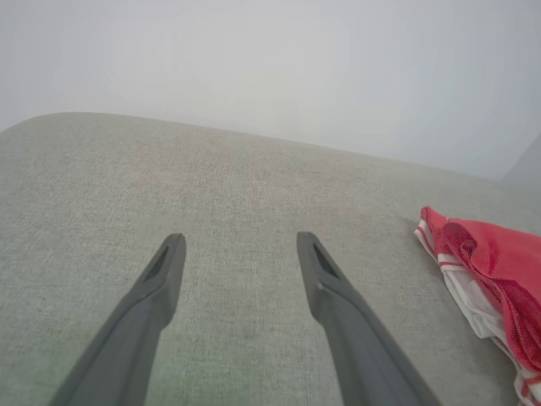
Distance from pixel (347,205) to pixel (450,274)?
Options: 2.8 cm | 9.9 cm | 5.3 cm | 18.6 cm
Answer: 9.9 cm
Estimate the distance from the camera to pixel (111,167).
Options: 13.1 cm | 26.0 cm | 51.8 cm
Answer: 26.0 cm
How much farther from the camera is pixel (433,219) than pixel (232,392)?
Options: 5.3 cm | 15.5 cm | 7.6 cm | 10.8 cm
Answer: 10.8 cm
distance from camera to pixel (450,274)?
Options: 76.1 cm | 12.2 cm | 41.4 cm | 22.5 cm
Answer: 22.5 cm
In this picture, how far from the camera is pixel (536,83)?
Options: 58.9 cm | 34.2 cm
Answer: 58.9 cm
From the camera, how far is pixel (406,112)?
Options: 59.9 cm | 35.4 cm
Answer: 59.9 cm
How far from the camera would you say pixel (347,205) is?
Options: 16.7 cm | 47.4 cm | 28.1 cm
Answer: 28.1 cm
Pixel (433,219) to pixel (111,167), how far?
Options: 15.7 cm | 30.2 cm
Answer: 30.2 cm
